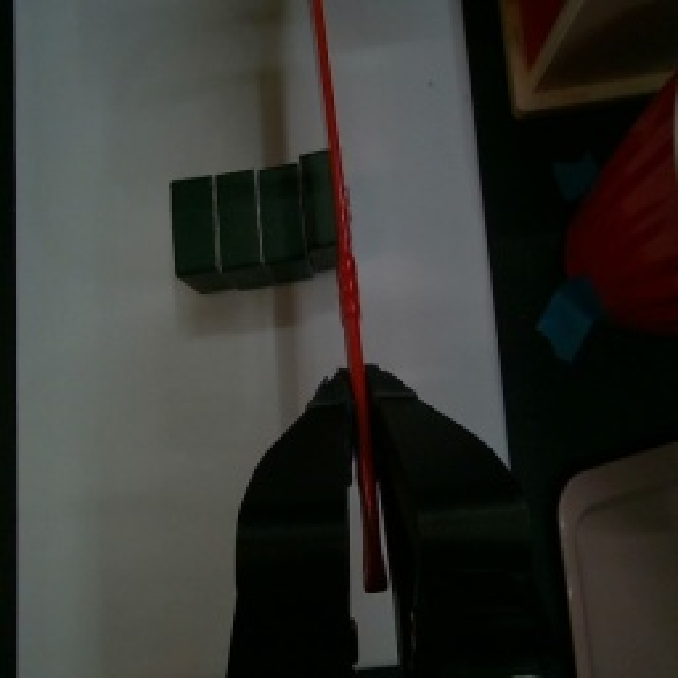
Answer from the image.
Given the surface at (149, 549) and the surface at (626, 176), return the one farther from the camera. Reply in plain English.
I think the surface at (149, 549).

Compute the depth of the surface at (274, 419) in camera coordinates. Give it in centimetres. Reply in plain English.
It's 23.1cm away.

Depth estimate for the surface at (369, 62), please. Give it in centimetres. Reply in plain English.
Around 24.8cm.

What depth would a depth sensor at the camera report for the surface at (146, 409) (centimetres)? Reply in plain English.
Around 23.3cm.

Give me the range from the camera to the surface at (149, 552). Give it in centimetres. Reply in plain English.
Its depth is about 22.6cm.

